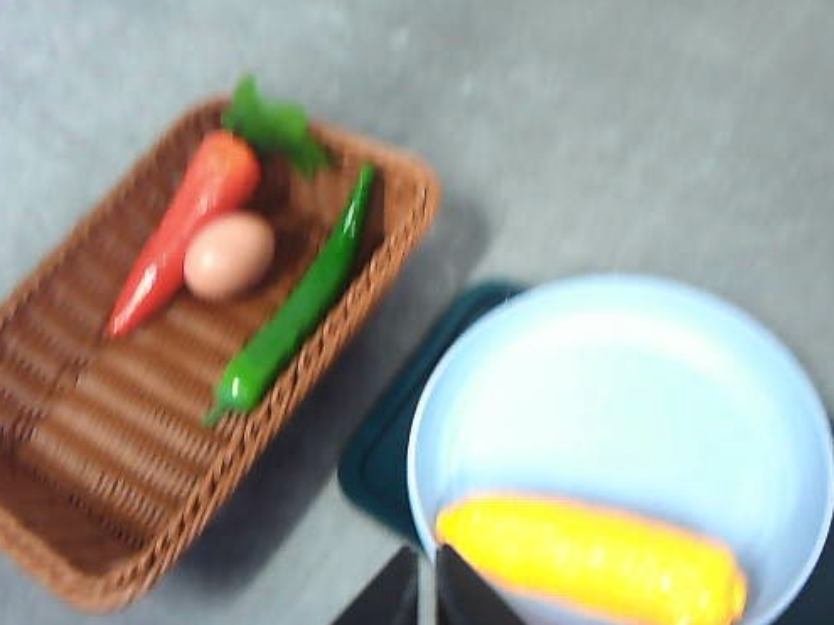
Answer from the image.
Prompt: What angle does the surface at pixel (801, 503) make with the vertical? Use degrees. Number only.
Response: 40

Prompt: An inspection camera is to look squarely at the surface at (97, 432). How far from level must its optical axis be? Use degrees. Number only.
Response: 89

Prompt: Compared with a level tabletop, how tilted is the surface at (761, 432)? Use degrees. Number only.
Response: 29

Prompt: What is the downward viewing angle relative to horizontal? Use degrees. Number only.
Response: 53

